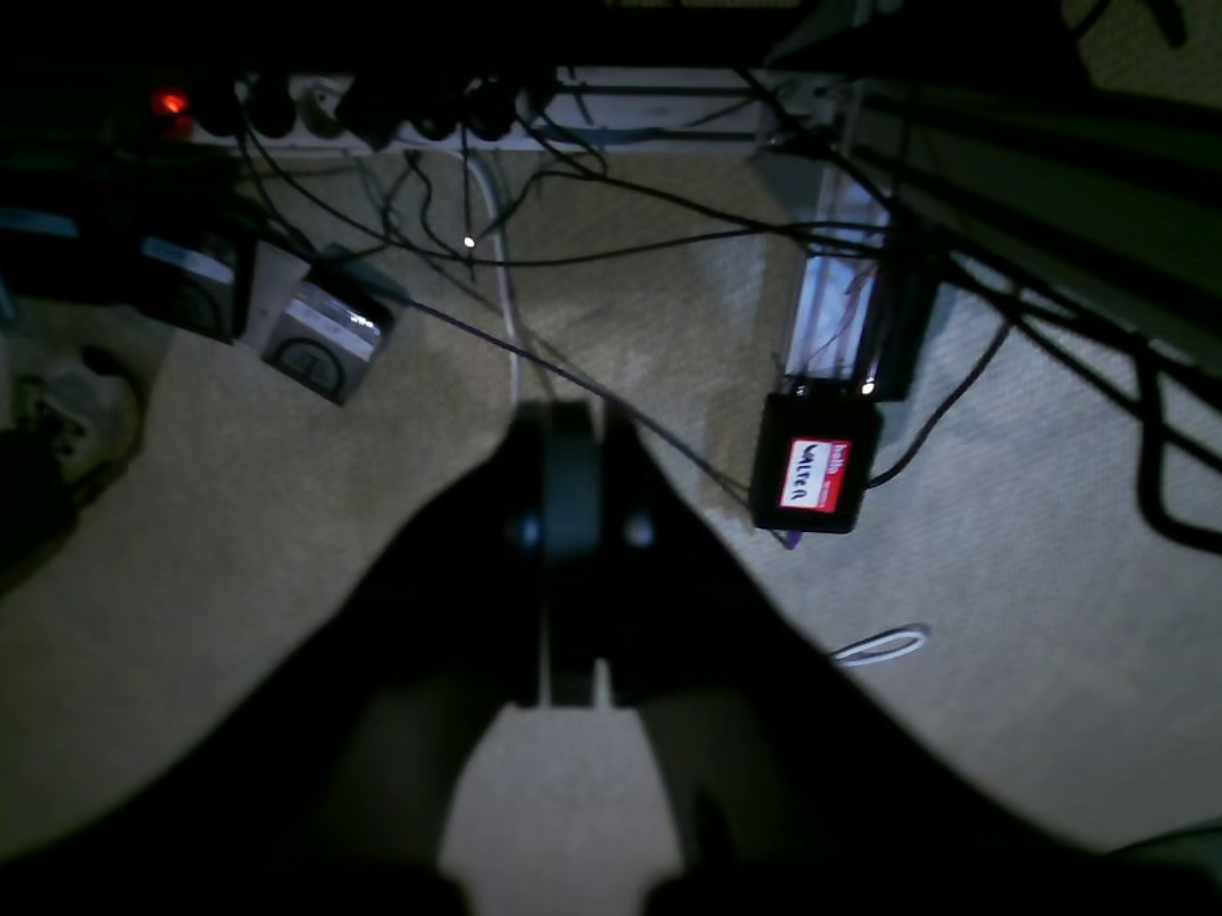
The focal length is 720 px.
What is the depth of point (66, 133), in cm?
49.7
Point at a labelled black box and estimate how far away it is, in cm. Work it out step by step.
Pixel: (816, 465)
Endpoints: (800, 529), (826, 393)
Size in the image = √((826 - 800)² + (529 - 393)²) = 138 px
Real size ≈ 11.5 cm
Depth = focal length · real size / size in the image = 720 · 11.5 / 138 = 60.0 cm
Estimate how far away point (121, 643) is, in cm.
88.0
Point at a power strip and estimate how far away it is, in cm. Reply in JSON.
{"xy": [329, 110], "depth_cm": 47.8}
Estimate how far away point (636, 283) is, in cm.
60.3
